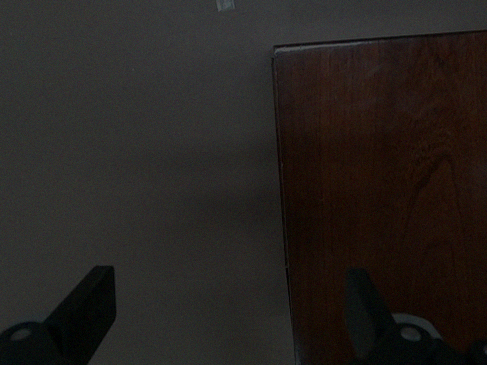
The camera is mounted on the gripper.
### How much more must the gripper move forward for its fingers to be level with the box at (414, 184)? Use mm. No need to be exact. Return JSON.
{"answer_mm": 214}

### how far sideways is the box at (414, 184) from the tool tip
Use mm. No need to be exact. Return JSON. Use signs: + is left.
{"left_mm": -164}

